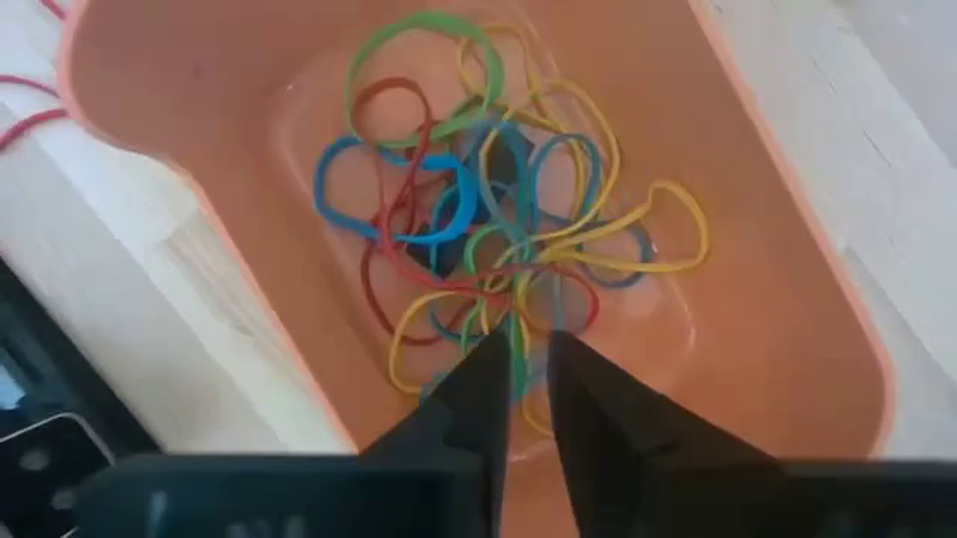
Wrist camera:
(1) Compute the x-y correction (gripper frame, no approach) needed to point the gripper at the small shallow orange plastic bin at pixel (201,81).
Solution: 9.8 cm left and 5.7 cm up.
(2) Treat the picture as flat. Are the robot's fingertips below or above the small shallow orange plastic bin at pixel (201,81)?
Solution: Below.
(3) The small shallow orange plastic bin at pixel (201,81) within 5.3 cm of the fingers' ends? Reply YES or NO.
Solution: NO.
